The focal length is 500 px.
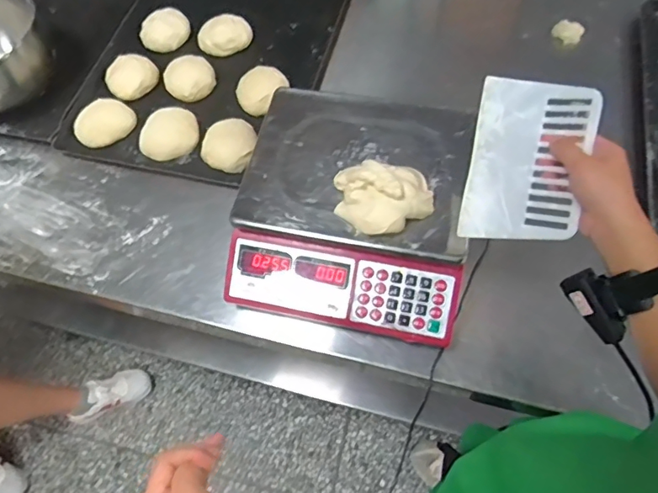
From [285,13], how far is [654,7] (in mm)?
714

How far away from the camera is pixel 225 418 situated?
4.514ft

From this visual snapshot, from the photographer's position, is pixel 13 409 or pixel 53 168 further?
pixel 13 409

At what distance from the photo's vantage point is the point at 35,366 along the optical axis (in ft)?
4.777

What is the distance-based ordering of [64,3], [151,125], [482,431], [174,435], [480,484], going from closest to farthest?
[480,484] < [482,431] < [151,125] < [64,3] < [174,435]

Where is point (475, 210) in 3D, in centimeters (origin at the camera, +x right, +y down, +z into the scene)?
(15.7, -3.8, 53.2)

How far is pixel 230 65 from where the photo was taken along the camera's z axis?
0.876m

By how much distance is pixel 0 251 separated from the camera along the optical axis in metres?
0.753

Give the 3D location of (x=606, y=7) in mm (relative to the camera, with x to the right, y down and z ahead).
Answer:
(512, -440, 917)

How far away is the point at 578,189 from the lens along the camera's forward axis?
468 millimetres

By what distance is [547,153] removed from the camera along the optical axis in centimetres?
50.0

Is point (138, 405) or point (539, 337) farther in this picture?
point (138, 405)

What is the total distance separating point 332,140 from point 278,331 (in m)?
0.269

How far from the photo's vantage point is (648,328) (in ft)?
1.404

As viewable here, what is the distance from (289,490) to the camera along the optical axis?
128.3 cm

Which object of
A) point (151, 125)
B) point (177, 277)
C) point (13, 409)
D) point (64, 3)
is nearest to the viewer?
point (177, 277)

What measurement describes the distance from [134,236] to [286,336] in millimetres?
282

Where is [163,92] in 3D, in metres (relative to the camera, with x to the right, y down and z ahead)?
(-0.282, -0.262, 0.848)

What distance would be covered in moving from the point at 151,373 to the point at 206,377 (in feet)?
0.524

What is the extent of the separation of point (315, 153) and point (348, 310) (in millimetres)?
211

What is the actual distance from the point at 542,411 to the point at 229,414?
96.7cm

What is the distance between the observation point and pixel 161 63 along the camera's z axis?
2.895 feet

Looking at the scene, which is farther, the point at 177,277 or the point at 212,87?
the point at 212,87
